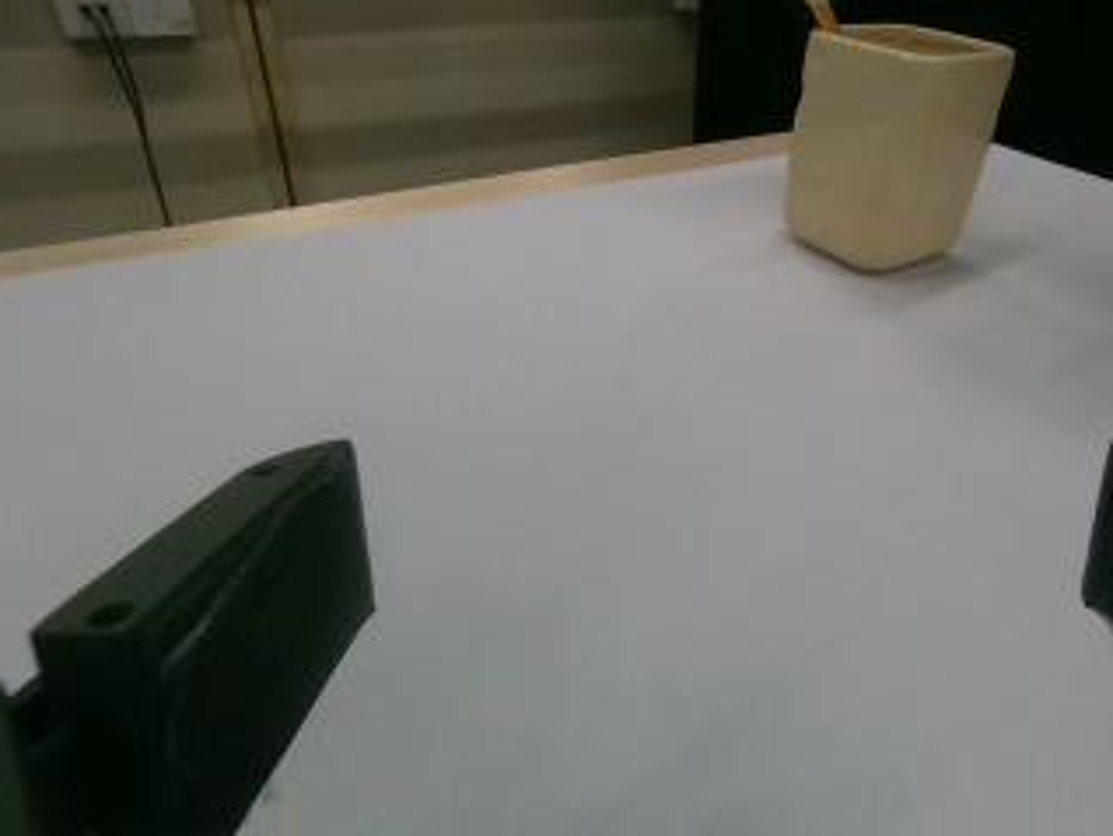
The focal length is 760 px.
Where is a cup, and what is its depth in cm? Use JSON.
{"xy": [904, 82], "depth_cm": 35.1}
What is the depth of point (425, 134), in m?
1.552
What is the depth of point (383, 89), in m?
1.456
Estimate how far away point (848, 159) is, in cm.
38.5
